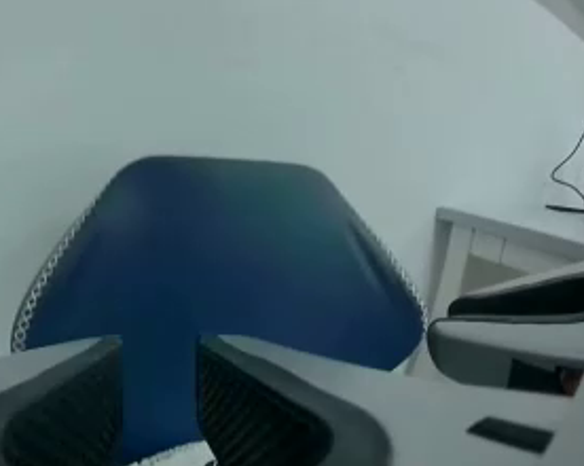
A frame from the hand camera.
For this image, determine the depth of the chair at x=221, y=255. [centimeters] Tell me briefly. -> The chair at x=221, y=255 sits about 32.9 centimeters away.
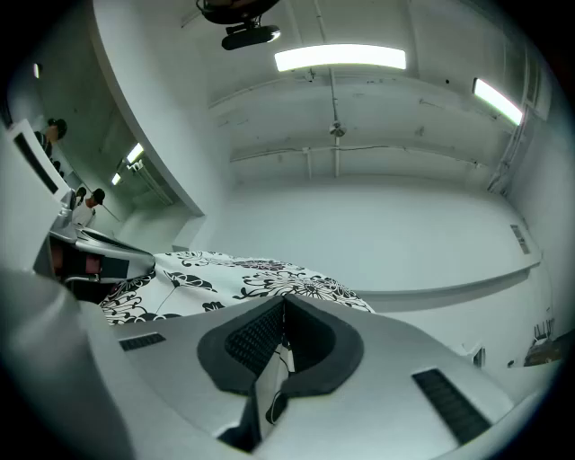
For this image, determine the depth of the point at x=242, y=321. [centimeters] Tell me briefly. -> The point at x=242, y=321 sits about 6.5 centimeters away.
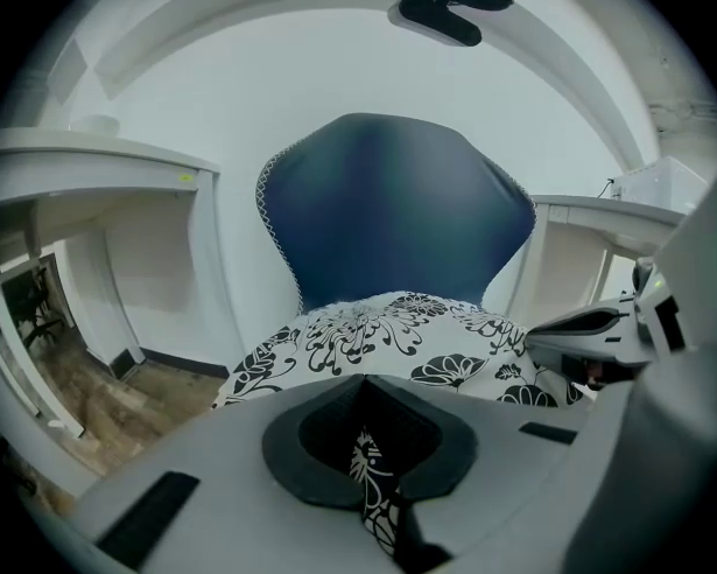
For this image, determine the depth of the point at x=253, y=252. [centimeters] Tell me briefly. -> The point at x=253, y=252 sits about 41.5 centimeters away.
